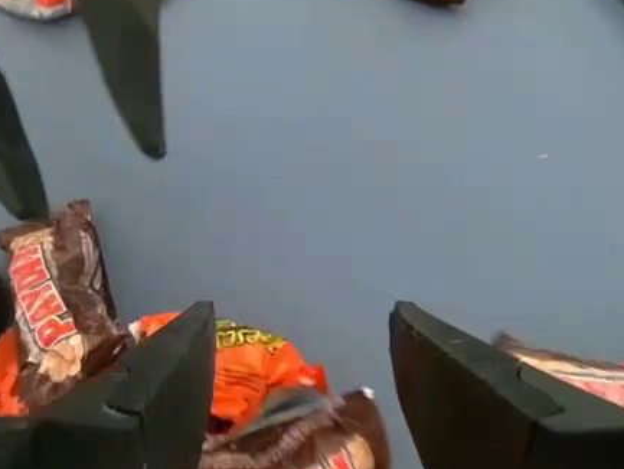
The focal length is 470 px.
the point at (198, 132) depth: 24.2 cm.
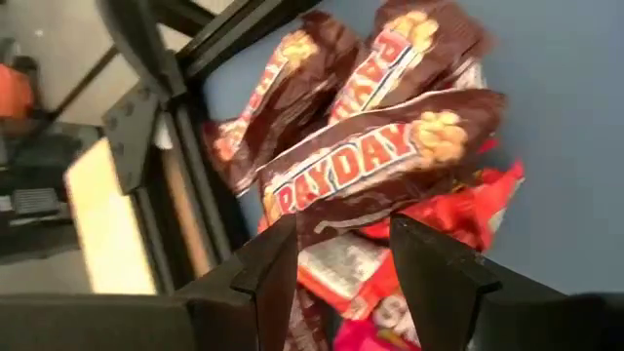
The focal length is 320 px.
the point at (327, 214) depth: 11.6 cm.
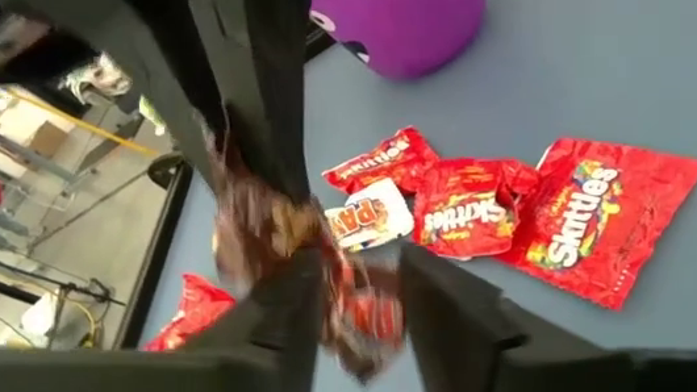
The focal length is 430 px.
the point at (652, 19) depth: 26.5 cm.
